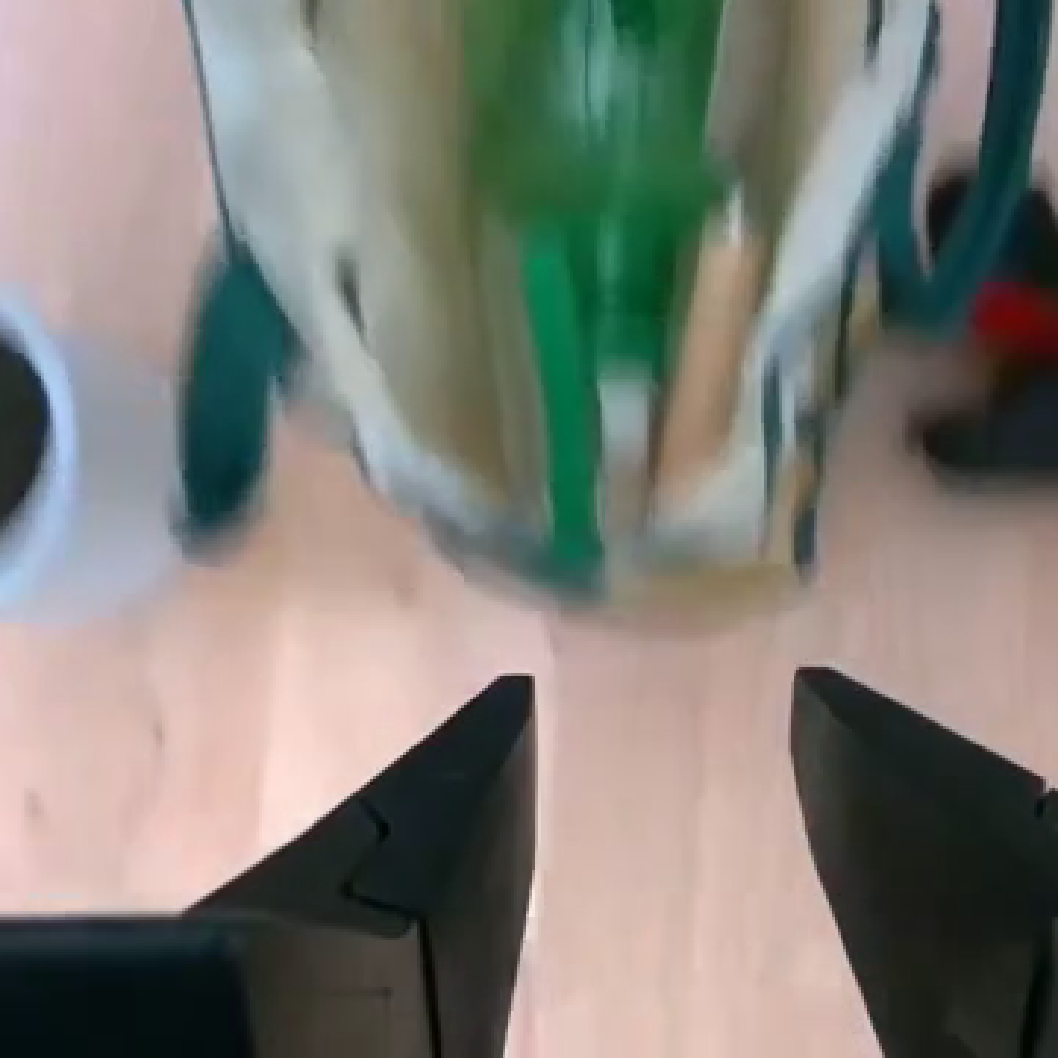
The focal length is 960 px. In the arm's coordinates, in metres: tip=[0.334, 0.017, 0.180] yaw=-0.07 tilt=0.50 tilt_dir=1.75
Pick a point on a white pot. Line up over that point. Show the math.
White pot: at (60, 530)
Going straight down, the gripper lands at: (682, 679)
Gap right in the image ≈ -0.165 m
Gap up in the image ≈ 0.041 m
Image right, in the arm's axes = (cos(yaw), sin(yaw)) = (cos(-0.07), sin(-0.07)) = (0.998, -0.070)
Image up, in the arm's axes = (-sin(yaw), cos(yaw)) = (0.070, 0.998)
Move = gap right × image right + gap up × image up = -0.165 × (0.998, -0.070) + 0.041 × (0.070, 0.998) = (-0.162, 0.052) m
Target = tip + move = (0.334, 0.017) + (-0.162, 0.052) = (0.172, 0.069) m
Distance to move = √((-0.162)² + 0.052²) = 0.170 m
Already lined up (within 0.02 m)? 0.170 ≥ 0.02, so no
